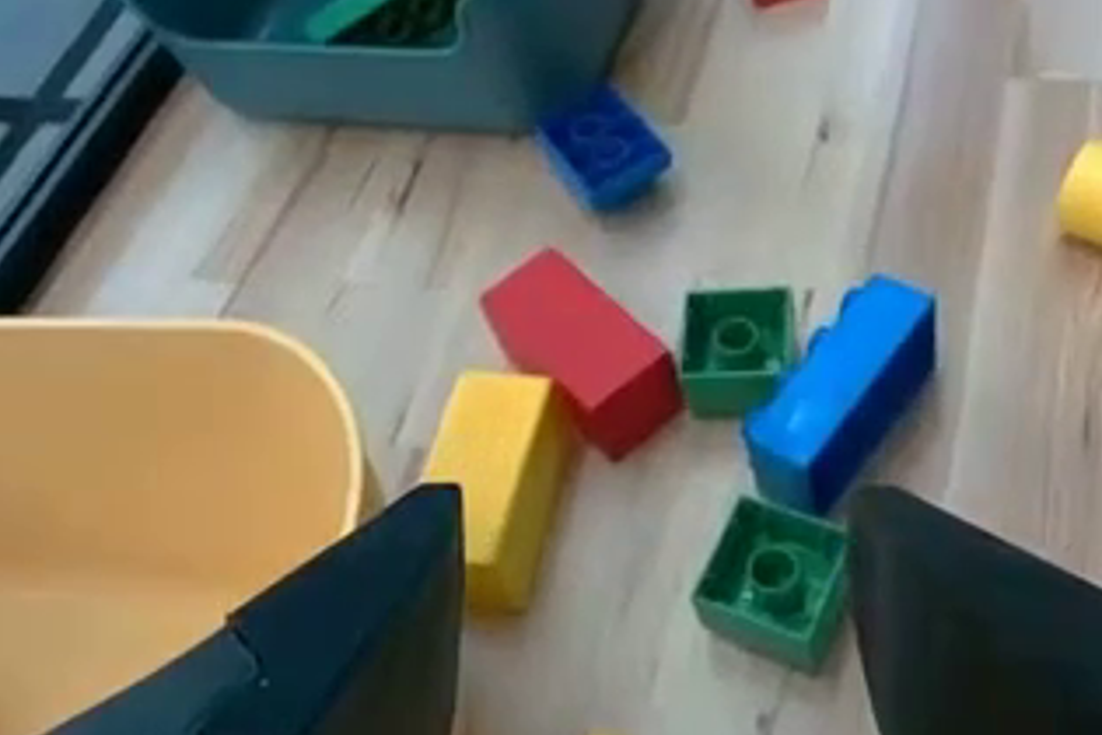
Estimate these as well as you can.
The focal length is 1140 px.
> If the red brick located at x=568, y=337 and the blue brick located at x=816, y=428 are sorted by x with reverse=True, which ends up last, the blue brick located at x=816, y=428 or the red brick located at x=568, y=337?
A) the blue brick B) the red brick
B
> Which way could the small yellow block located at x=505, y=425 slide in the image and risk hitting the blue brick located at x=816, y=428, left or right?
A) left B) right
B
